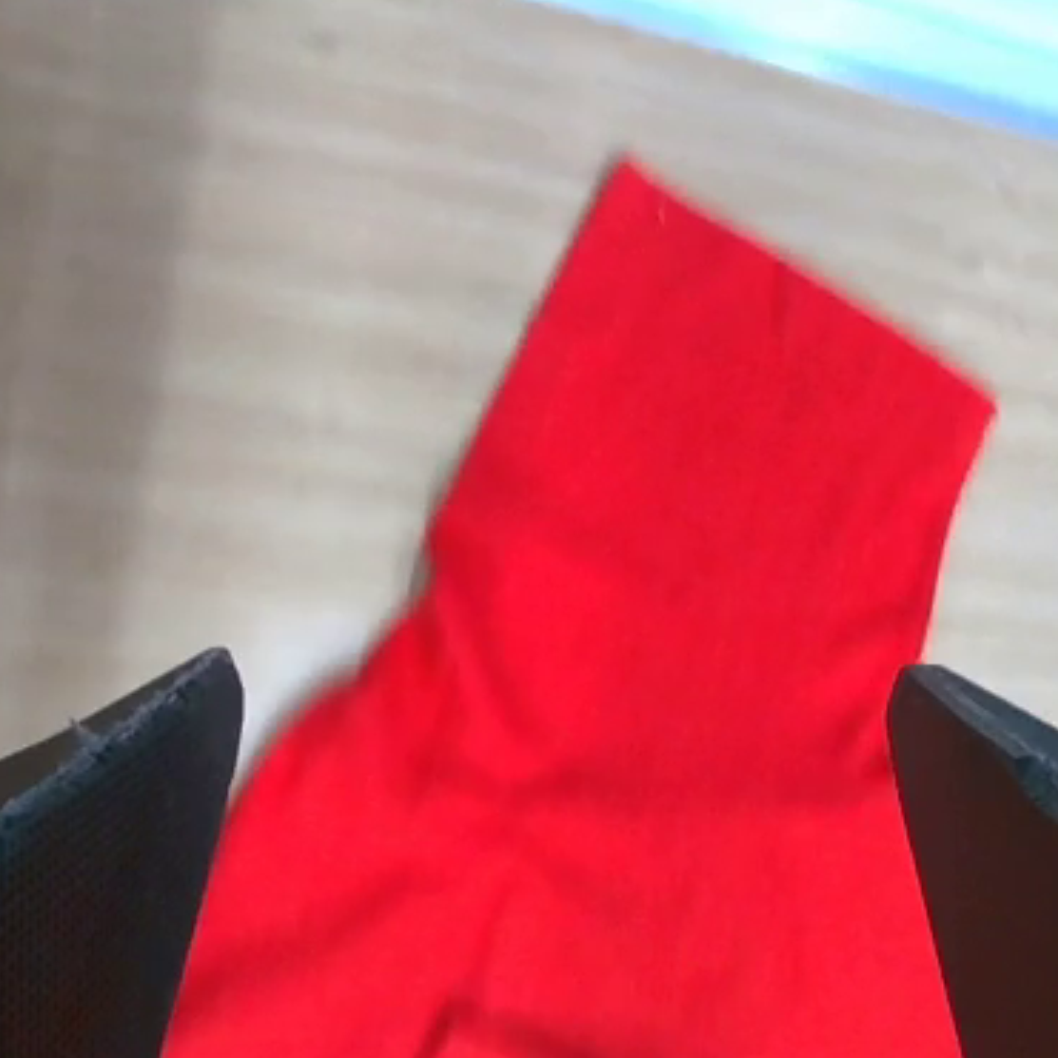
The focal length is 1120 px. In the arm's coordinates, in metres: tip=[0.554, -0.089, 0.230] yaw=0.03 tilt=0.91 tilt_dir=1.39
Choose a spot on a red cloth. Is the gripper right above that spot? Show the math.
Red cloth: pixel (560, 939)
Going straight down, the gripper lands at: (400, 591)
Offset right in the picture ~ 0.053 m
Offset up in the picture ~ -0.115 m
Picture right, in the arm's axes = (cos(yaw), sin(yaw)) = (cos(0.03), sin(0.03)) = (1.000, 0.030)
Picture up, in the arm's axes = (-sin(yaw), cos(yaw)) = (-0.030, 1.000)
Move = offset right * picture right + offset up * picture up = 0.053 * (1.000, 0.030) + (-0.115) * (-0.030, 1.000) = (0.056, -0.113) m
New position = tip + move = (0.554, -0.089) + (0.056, -0.113) = (0.610, -0.202) m
Length of the move = sqrt(0.056**2 + (-0.113)**2) = 0.126 m
Lined up (within 0.02 m)? 0.126 >= 0.02, so no
